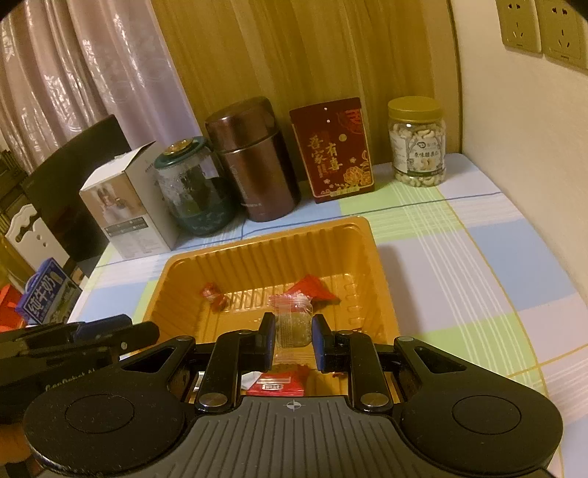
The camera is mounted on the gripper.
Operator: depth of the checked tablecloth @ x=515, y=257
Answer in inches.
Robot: About 10.7 in.
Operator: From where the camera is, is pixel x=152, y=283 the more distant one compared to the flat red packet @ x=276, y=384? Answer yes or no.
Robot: Yes.
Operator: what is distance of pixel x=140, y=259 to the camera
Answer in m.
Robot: About 0.491 m.
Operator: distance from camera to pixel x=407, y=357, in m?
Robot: About 0.075 m.
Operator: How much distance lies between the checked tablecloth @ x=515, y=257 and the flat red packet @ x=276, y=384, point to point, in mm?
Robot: About 325 mm.
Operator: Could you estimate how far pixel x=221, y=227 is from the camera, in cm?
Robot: About 48.2 cm.
